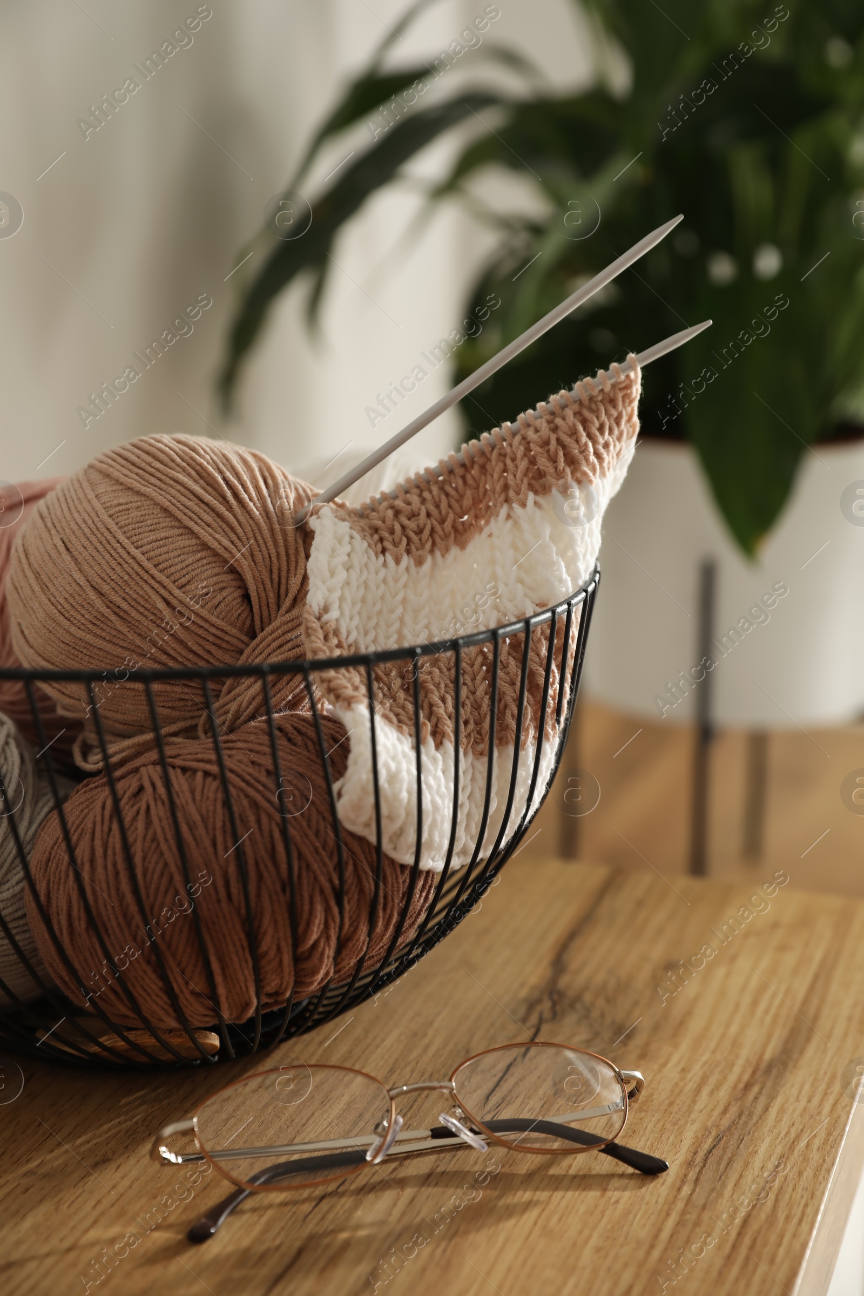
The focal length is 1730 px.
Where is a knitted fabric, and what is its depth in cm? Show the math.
Pixel: (427, 594)
Endpoints: (369, 839), (614, 368)
Span in the image = sqrt((614 - 369)^2 + (839 - 368)^2) = 531 px
Physical span: about 14.8 cm
Distance = focal length * physical span / span in the image = 1730 * 14.8 / 531 = 48.2 cm
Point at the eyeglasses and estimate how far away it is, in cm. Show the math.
Pixel: (372, 1124)
Endpoints: (150, 1151), (640, 1093)
Span in the image = sqrt((640 - 150)^2 + (1151 - 1093)^2) = 493 px
Physical span: about 14.1 cm
Distance = focal length * physical span / span in the image = 1730 * 14.1 / 493 = 49.5 cm
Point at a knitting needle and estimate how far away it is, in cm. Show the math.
Pixel: (496, 363)
Endpoints: (294, 519), (679, 215)
Span in the image = sqrt((679 - 294)^2 + (519 - 215)^2) = 491 px
Physical span: about 13.3 cm
Distance = focal length * physical span / span in the image = 1730 * 13.3 / 491 = 46.9 cm
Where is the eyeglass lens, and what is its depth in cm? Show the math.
Pixel: (291, 1124)
Endpoints: (198, 1142), (390, 1108)
Span in the image = sqrt((390 - 198)^2 + (1142 - 1108)^2) = 195 px
Physical span: about 5.5 cm
Distance = focal length * physical span / span in the image = 1730 * 5.5 / 195 = 48.8 cm
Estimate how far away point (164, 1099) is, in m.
0.509
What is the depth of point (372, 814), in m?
0.450
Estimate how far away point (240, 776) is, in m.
0.452
